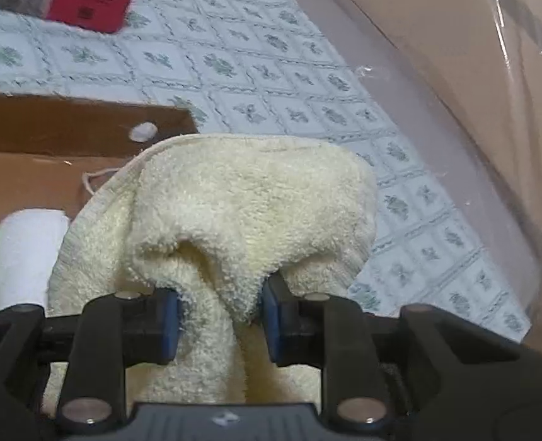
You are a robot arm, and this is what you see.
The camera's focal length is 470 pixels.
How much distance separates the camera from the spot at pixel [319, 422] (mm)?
about 64mm
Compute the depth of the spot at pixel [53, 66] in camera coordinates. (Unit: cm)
about 40.3cm
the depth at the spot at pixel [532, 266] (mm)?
about 893mm
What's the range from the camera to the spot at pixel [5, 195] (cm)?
about 30.5cm
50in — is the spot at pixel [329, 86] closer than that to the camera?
yes
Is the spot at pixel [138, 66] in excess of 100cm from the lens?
no
